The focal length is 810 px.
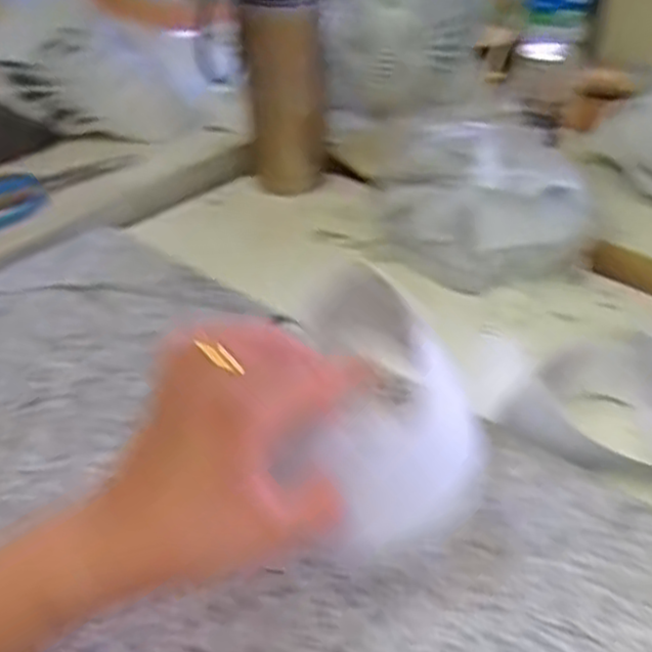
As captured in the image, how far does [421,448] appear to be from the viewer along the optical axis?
0.397 metres

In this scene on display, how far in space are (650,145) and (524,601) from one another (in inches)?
19.00

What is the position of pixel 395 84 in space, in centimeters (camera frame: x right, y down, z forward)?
(7.4, -25.6, 85.1)

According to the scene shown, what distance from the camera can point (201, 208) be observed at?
0.810m

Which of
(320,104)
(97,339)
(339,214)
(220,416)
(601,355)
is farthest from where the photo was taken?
(320,104)

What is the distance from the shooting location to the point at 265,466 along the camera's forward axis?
1.130ft

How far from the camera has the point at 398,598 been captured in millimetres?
396

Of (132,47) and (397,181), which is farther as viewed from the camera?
(132,47)

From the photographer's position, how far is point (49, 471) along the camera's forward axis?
49.4 cm

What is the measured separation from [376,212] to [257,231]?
11.5 cm

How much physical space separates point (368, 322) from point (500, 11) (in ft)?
1.738

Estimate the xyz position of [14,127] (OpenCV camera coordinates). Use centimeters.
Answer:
(-31.8, -20.4, 84.9)

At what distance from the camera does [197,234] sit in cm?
77.1

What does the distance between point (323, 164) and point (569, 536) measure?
0.523 m

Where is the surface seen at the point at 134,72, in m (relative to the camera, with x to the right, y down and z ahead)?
(-0.198, -0.264, 0.851)

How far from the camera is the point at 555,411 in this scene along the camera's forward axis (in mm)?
503

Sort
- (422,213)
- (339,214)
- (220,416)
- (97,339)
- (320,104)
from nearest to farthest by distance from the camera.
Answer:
(220,416) < (97,339) < (422,213) < (339,214) < (320,104)

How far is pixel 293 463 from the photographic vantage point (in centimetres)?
35.3

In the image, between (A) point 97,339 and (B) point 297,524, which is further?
(A) point 97,339

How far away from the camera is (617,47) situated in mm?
846

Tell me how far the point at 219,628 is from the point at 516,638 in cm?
14.1

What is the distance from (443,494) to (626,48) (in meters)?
0.637

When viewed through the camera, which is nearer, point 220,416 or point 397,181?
point 220,416
